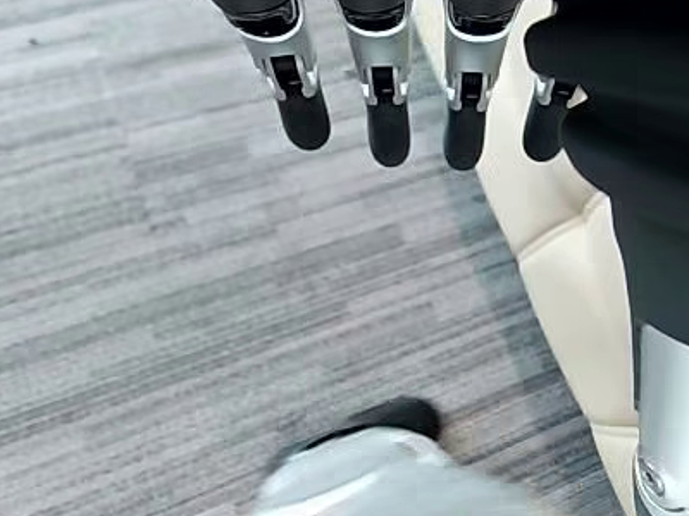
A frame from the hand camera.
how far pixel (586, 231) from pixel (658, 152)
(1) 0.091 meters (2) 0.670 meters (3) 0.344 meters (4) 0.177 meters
3
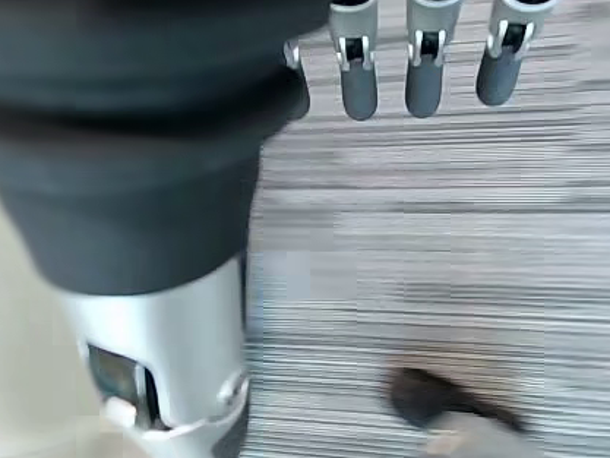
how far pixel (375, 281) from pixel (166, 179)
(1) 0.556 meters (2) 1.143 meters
1
